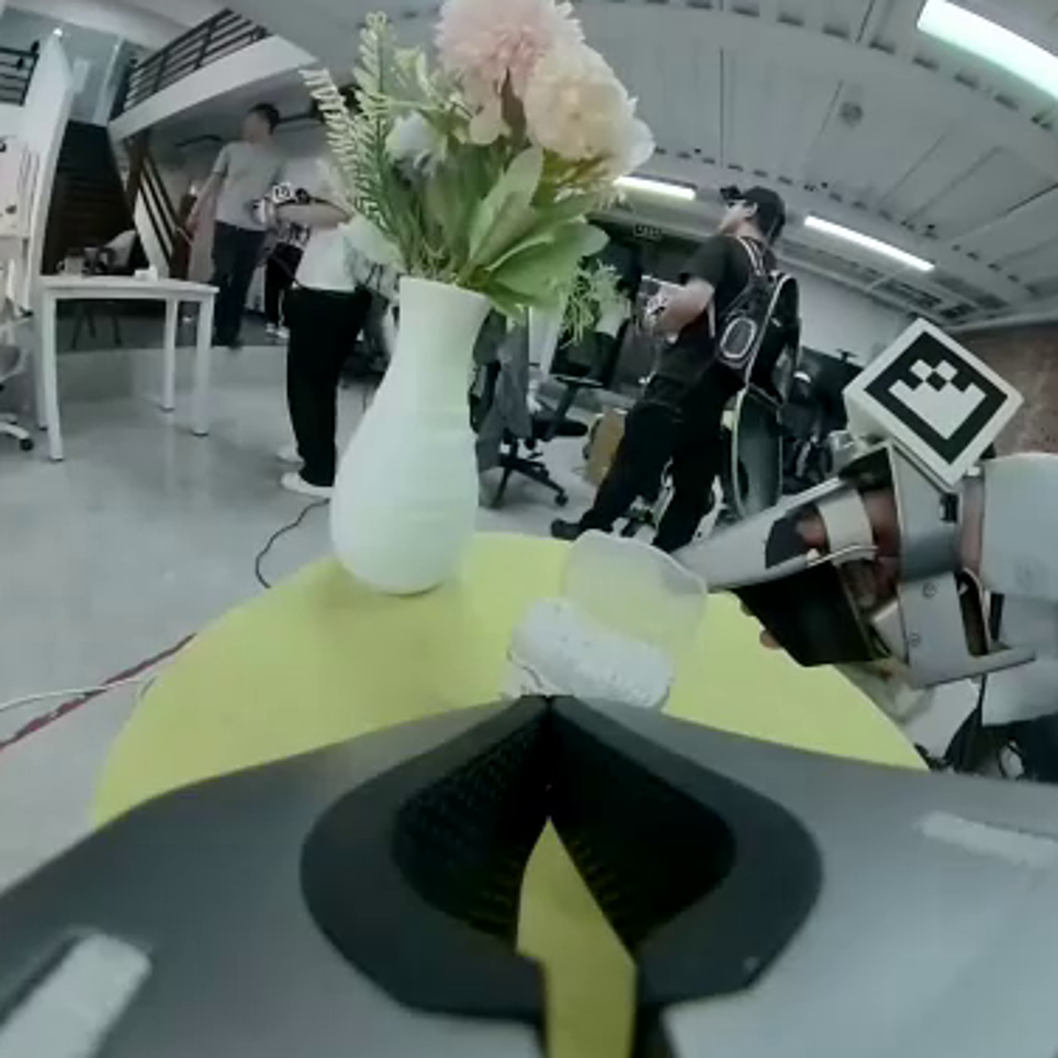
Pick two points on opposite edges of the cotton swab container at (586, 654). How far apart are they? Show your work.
Physical size ≈ 6.3 cm
Opposite edges: (539, 602), (673, 663)
Size in the image = √((673 − 539)² + (663 − 602)²) = 147 px
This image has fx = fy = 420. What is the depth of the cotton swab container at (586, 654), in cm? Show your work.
Distance from the camera = focal length × physical size / size in the image = 420 × 6.3 / 147 = 18.0 cm
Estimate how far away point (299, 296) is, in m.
1.375
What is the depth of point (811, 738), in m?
0.245
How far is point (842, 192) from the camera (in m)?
2.739
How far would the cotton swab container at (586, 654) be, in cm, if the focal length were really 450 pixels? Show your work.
Distance from the camera = focal length × physical size / size in the image = 450 × 6.3 / 147 = 19.3 cm
